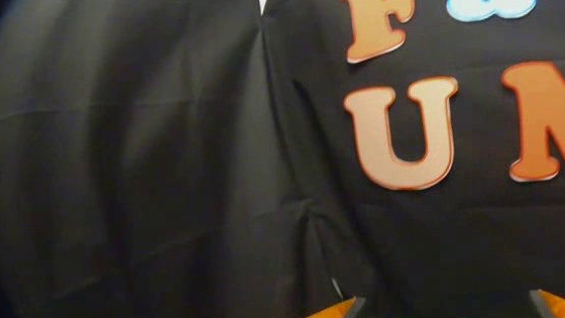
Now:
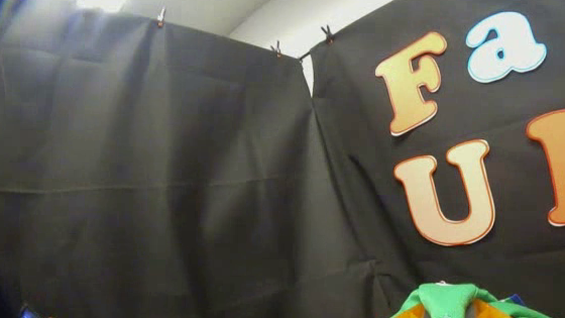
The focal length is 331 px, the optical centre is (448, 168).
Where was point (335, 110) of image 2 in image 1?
[285, 30]
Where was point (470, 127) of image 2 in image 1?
[439, 64]
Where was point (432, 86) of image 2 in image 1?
[403, 16]
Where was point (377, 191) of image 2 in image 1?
[320, 120]
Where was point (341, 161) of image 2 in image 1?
[282, 87]
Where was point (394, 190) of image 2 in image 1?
[341, 121]
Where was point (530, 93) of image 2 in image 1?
[510, 40]
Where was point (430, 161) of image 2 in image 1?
[388, 93]
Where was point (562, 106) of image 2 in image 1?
[543, 59]
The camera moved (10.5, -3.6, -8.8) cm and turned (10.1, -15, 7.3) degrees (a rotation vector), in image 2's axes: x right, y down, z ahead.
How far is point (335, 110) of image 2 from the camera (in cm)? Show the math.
In image 1: (285, 30)
Lens distortion: too large to triangulate
Estimated depth ~ 126.3 cm
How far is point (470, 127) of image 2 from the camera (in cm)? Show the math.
In image 1: (439, 64)
Lens distortion: too large to triangulate
Estimated depth ~ 97.6 cm
